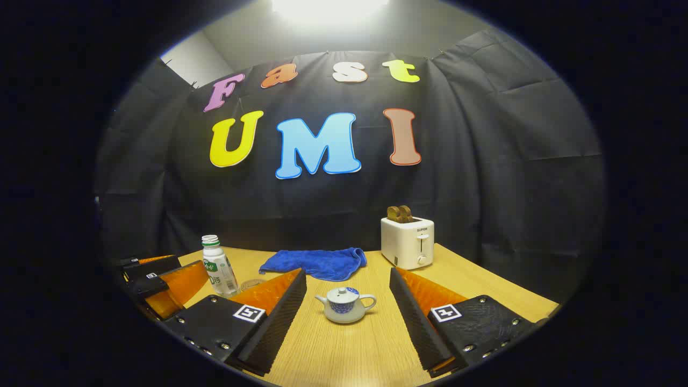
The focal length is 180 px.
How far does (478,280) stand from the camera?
0.27m

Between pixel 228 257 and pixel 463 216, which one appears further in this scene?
pixel 463 216

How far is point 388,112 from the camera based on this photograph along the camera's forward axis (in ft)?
2.33

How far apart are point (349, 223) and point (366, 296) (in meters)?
0.42

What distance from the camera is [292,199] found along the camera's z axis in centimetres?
65.5

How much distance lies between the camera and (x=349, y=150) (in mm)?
673

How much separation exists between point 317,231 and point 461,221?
1.994ft

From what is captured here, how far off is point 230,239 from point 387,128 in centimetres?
93.9

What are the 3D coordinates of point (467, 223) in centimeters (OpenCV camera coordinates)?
(50.8, 11.8, 57.3)

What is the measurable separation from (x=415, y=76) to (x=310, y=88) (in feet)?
2.18

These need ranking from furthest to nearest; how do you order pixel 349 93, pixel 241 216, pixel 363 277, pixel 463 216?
pixel 349 93 > pixel 241 216 > pixel 463 216 > pixel 363 277

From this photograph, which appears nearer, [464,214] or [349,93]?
[464,214]

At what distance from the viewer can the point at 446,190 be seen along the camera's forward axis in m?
0.68

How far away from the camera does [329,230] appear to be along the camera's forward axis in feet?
2.20

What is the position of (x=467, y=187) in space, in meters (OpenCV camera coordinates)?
(0.516, -0.049, 0.589)

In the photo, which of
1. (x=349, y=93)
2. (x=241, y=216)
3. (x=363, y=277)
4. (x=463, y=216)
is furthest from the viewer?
(x=349, y=93)

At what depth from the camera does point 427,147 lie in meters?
0.72

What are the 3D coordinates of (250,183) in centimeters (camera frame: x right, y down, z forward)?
(-39.9, -7.0, 64.6)

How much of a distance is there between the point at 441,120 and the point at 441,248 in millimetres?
698

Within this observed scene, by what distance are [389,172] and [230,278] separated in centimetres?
68.1

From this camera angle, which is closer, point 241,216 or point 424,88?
point 241,216

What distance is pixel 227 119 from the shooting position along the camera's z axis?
0.64 m

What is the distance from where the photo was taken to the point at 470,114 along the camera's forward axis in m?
0.55
